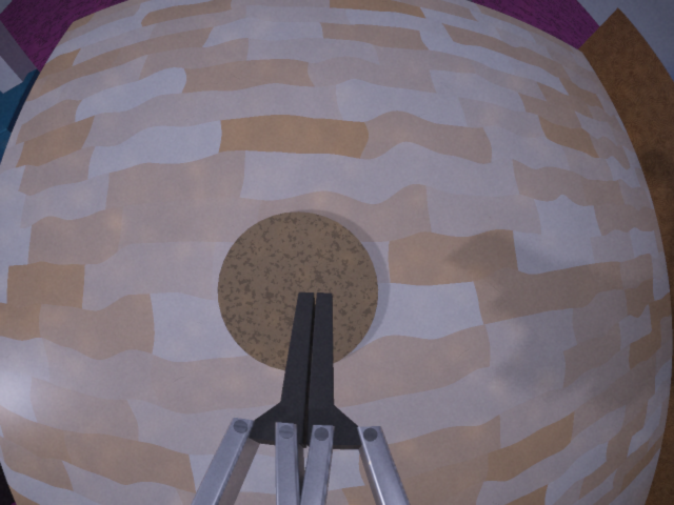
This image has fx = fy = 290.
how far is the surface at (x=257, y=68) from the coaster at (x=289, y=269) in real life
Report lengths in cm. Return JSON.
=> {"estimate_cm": 17.3}
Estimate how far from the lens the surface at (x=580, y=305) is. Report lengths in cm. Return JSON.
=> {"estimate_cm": 20.3}
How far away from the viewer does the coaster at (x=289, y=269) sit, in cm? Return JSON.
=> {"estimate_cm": 17.4}
